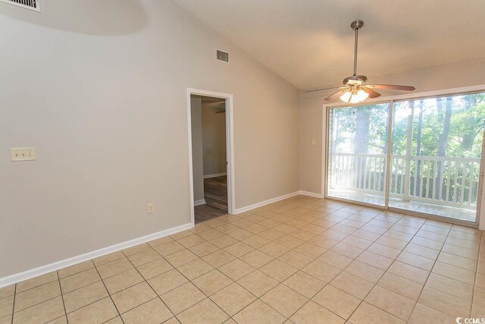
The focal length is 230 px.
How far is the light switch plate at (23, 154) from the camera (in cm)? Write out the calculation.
Endpoints: (10, 154), (35, 153)
Real size ~ 24.5 cm
Size in the image = sqrt((35 - 10)**2 + (154 - 153)**2) = 25 px
Distance = focal length * real size / size in the image = 230 * 24.5 / 25 = 225.4 cm
